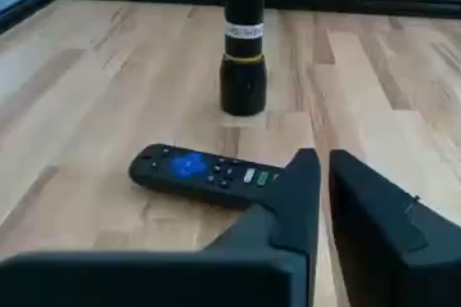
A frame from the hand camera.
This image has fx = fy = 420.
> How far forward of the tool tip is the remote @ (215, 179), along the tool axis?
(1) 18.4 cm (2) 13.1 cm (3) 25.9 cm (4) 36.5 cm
(1) 18.4 cm
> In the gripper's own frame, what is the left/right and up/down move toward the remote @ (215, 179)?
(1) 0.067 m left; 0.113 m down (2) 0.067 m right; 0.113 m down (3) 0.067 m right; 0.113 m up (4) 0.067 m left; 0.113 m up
(1) 0.067 m left; 0.113 m down
